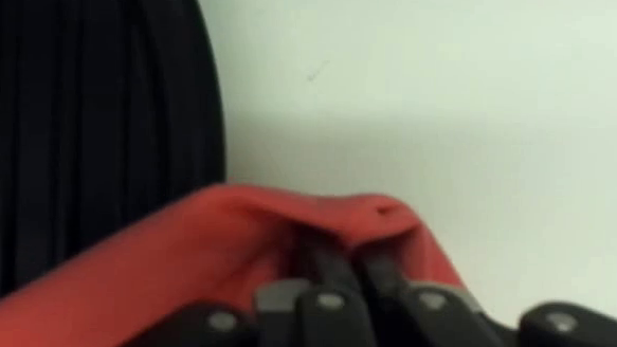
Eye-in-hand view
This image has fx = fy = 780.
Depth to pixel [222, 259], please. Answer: 16.6 centimeters.
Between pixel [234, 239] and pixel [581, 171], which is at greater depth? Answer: Pixel [581, 171].
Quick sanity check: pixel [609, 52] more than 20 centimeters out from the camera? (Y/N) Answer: Y.
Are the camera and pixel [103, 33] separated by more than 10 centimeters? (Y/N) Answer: Y.
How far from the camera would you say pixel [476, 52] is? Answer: 23.7 centimeters.
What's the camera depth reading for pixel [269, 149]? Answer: 22.3 centimeters.
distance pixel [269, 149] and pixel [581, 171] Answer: 9.2 centimeters.
